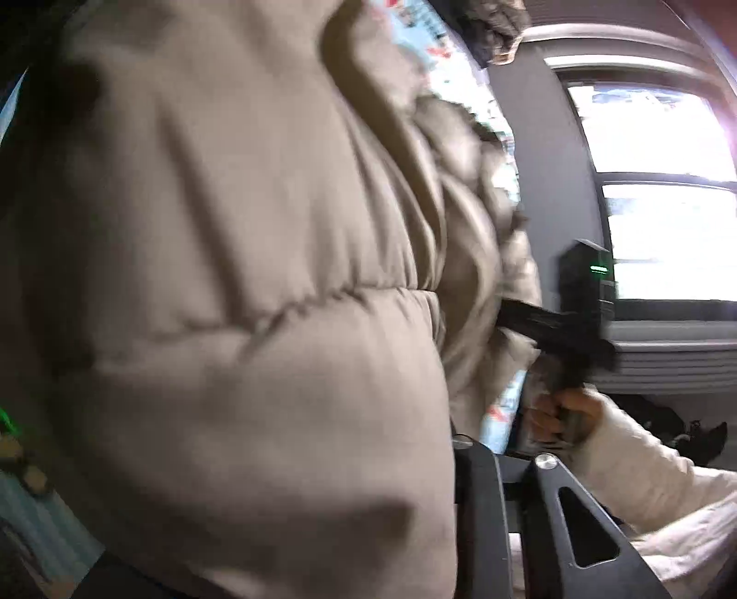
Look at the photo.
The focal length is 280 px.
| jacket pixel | (231, 277) |
